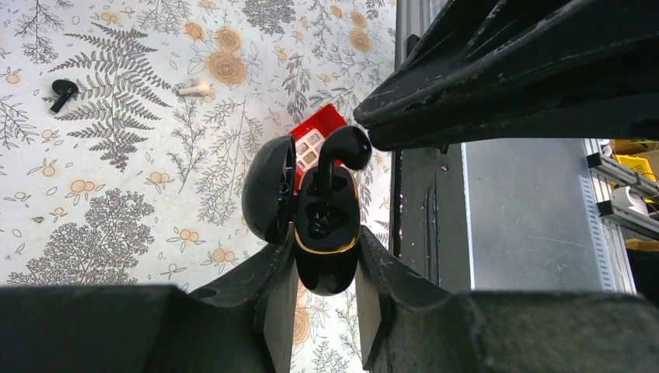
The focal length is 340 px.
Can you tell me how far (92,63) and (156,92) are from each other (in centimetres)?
6.0

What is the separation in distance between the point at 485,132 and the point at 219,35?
37.7cm

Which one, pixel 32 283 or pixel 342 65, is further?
pixel 342 65

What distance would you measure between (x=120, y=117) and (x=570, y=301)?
37.0 cm

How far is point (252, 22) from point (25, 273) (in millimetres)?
351

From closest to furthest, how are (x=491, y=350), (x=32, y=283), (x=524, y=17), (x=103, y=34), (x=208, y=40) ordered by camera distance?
(x=491, y=350) → (x=524, y=17) → (x=32, y=283) → (x=103, y=34) → (x=208, y=40)

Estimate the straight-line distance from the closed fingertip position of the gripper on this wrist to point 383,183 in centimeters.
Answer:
30.1

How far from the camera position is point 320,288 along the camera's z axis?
0.121 m

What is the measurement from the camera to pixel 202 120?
1.155ft

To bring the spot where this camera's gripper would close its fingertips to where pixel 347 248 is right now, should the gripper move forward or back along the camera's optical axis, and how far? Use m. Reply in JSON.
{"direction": "back", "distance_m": 0.039}

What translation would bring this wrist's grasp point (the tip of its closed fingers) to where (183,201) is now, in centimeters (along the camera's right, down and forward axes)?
(-14.0, -0.8, 17.0)

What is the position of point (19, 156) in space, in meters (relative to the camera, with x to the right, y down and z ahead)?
(-0.255, -0.027, 0.271)

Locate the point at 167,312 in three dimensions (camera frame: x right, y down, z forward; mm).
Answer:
(-17, 13, 35)

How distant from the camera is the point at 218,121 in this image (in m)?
0.360

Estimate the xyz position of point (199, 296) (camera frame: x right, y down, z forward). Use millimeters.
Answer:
(-27, 22, 69)

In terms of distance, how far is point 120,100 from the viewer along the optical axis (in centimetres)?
32.0

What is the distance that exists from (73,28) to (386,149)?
1.190 feet

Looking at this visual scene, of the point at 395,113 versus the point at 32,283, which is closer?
the point at 395,113

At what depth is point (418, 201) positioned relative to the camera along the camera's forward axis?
0.459 m

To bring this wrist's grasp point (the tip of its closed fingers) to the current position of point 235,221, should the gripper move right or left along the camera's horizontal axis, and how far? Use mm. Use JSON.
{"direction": "left", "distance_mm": 94}

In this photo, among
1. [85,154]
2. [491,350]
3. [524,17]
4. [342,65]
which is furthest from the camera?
[342,65]

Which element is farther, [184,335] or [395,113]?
[395,113]

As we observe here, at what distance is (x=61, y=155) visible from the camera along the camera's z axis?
28.4 cm

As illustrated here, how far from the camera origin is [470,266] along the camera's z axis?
464 mm

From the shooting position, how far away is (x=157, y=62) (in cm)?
34.8

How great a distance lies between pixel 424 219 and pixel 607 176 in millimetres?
567

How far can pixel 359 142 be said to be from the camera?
0.113m
